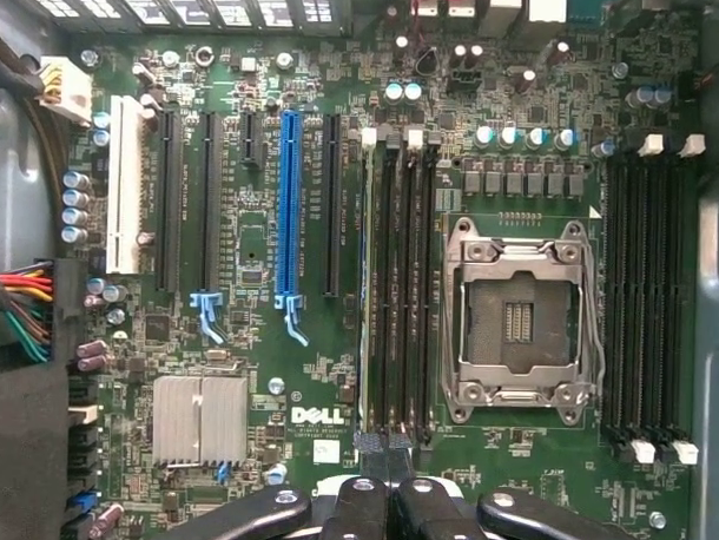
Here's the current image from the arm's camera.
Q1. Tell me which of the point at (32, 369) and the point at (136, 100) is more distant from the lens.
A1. The point at (136, 100)

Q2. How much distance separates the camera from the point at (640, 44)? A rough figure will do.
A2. 0.24 m

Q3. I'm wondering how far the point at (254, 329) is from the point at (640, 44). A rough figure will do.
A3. 0.25 m

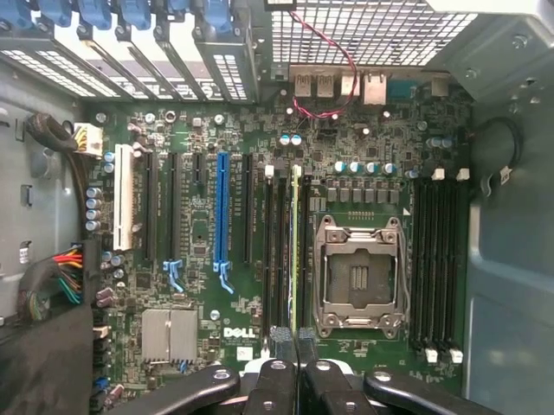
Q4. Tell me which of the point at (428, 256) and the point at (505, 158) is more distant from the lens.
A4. The point at (428, 256)

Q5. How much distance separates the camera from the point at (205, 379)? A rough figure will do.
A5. 0.09 m

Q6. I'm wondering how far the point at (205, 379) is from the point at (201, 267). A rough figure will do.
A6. 0.21 m

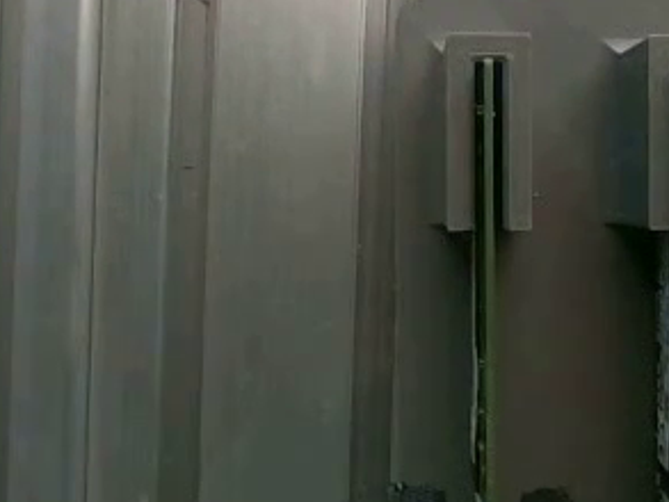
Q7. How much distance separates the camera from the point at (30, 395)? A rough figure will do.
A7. 0.20 m

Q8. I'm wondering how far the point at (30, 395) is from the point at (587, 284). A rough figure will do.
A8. 0.12 m

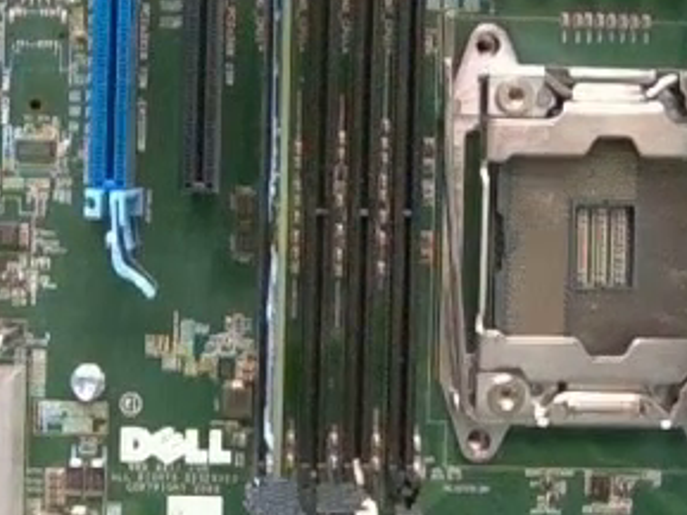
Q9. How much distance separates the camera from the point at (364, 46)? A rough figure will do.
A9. 0.22 m

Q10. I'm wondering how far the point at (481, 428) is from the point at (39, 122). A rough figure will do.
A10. 0.13 m

